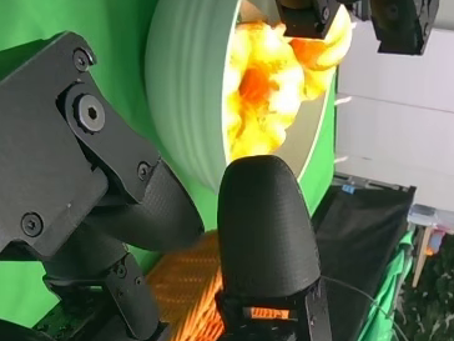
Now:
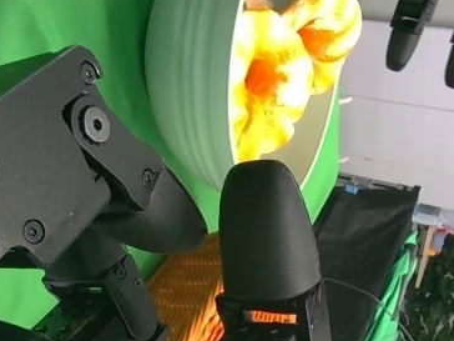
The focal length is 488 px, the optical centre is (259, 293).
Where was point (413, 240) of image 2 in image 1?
[408, 240]
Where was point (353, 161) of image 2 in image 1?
[351, 161]
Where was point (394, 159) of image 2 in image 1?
[393, 159]
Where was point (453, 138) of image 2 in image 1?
[451, 138]
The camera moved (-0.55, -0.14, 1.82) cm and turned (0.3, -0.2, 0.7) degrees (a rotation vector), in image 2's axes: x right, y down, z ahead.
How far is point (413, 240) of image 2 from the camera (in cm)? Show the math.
In image 1: (408, 240)
Lens distortion: small
Corrected for the turn = (408, 240) rotated by (-0.3, 0.2, -0.7) degrees = (409, 241)
Shift in x = 409 − 413 = -4 px, too small to triangulate
Estimated depth ≈ 129.7 cm
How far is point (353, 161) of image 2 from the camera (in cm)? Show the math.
In image 1: (351, 161)
Lens distortion: small
Corrected for the turn = (351, 161) rotated by (-0.3, 0.2, -0.7) degrees = (351, 163)
Shift in x = 351 − 353 = -2 px, too small to triangulate
Estimated depth ≈ 283.6 cm
